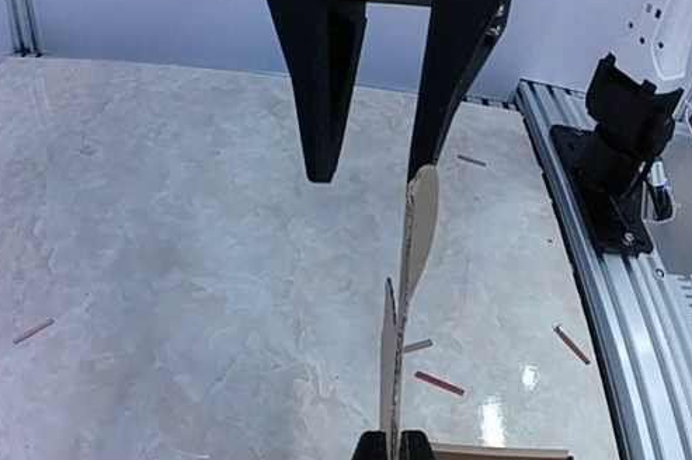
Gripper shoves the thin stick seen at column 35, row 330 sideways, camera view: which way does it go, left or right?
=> left
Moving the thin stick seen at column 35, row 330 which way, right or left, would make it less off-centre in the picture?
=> right
